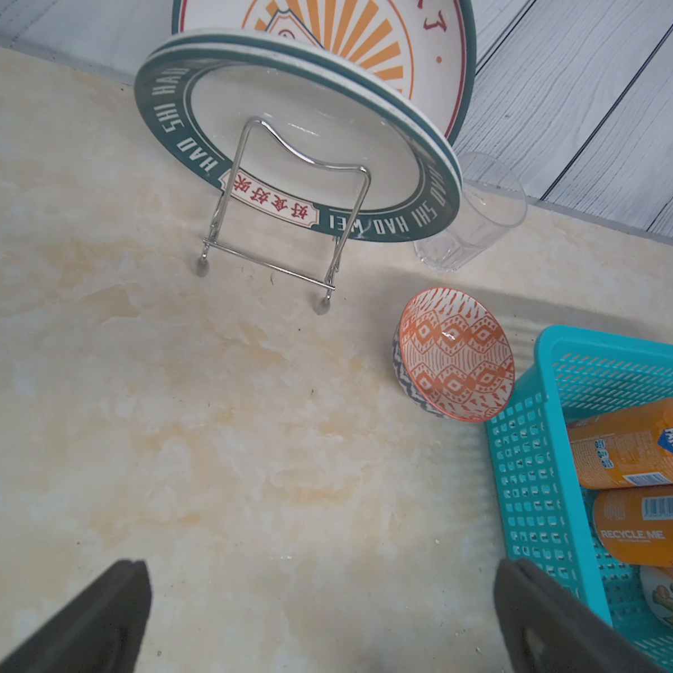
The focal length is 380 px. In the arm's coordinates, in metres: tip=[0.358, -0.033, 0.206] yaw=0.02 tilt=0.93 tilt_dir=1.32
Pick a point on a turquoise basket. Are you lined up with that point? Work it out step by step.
Turquoise basket: pixel (634, 344)
Spot straight below the gripper: (220, 544)
Offset right in the image ≈ 0.324 m
Offset up in the image ≈ 0.144 m
Image right, in the arm's axes = (cos(yaw), sin(yaw)) = (cos(0.02), sin(0.02)) = (1.000, 0.020)
Image up, in the arm's axes = (-sin(yaw), cos(yaw)) = (-0.020, 1.000)
Move = offset right × image right + offset up × image up = 0.324 × (1.000, 0.020) + 0.144 × (-0.020, 1.000) = (0.321, 0.150) m
New position = tip + move = (0.358, -0.033) + (0.321, 0.150) = (0.679, 0.117) m
Distance to move = √(0.321² + 0.150²) = 0.354 m
Lined up (within 0.02 m)? 0.354 ≥ 0.02, so no
